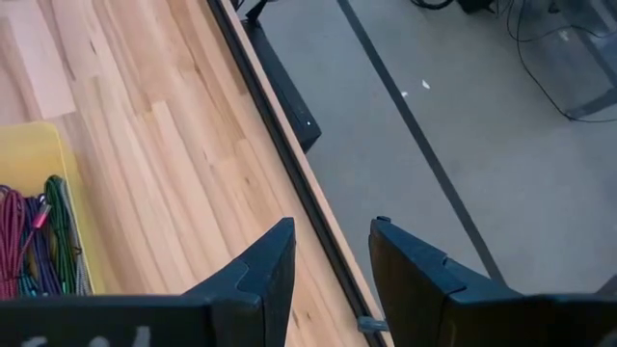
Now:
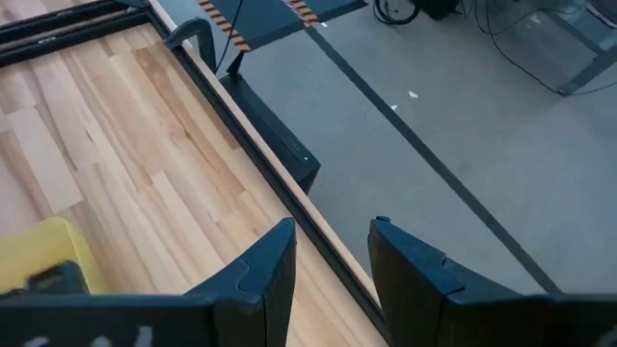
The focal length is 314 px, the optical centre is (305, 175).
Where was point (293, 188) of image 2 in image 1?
[295, 148]
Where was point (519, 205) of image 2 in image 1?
[499, 215]
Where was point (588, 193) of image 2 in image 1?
[565, 217]
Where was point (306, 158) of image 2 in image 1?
[308, 123]
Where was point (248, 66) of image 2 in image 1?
[269, 16]
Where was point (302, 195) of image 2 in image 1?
[302, 157]
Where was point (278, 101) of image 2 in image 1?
[290, 60]
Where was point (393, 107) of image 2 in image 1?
[404, 94]
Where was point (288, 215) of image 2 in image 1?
[284, 172]
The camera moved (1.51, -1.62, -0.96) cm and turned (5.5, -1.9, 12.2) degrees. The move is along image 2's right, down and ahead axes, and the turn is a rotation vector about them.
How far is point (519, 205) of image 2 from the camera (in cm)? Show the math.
Same point in image 1: (499, 215)
Lens distortion: small
With the camera's turn undone = (499, 215) rotated by (-5.5, 1.9, -12.2) degrees = (523, 202)
Parallax in x = 523 - 519 = 4 px, too small to triangulate
Depth by eye ≈ 160.2 cm
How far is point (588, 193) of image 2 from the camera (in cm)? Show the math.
Same point in image 1: (565, 217)
Lens distortion: small
With the camera's turn undone = (565, 217) rotated by (-5.5, 1.9, -12.2) degrees = (592, 190)
Parallax in x = 592 - 588 = 4 px, too small to triangulate
Depth by eye ≈ 171.1 cm
